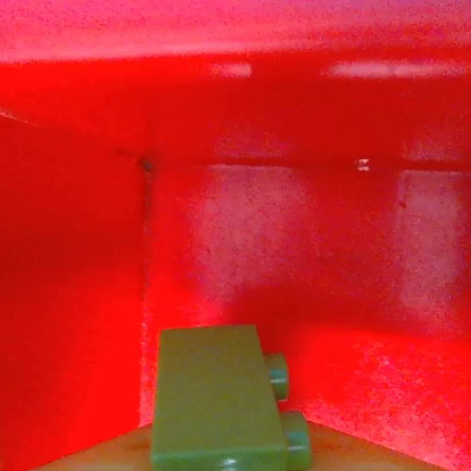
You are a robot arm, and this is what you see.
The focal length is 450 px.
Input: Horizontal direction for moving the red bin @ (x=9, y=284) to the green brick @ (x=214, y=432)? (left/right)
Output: right
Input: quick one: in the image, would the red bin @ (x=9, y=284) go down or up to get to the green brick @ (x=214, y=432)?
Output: down
